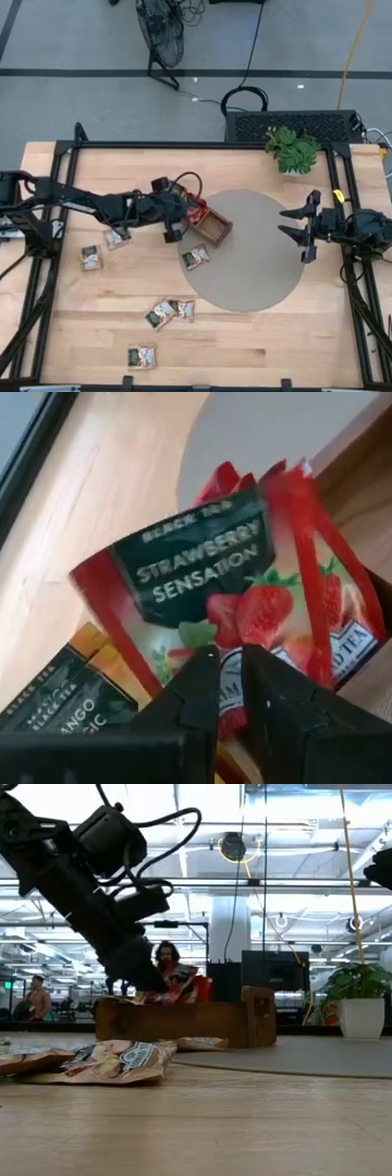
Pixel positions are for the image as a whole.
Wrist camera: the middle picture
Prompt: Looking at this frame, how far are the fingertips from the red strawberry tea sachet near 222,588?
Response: Distance is 0.021m.

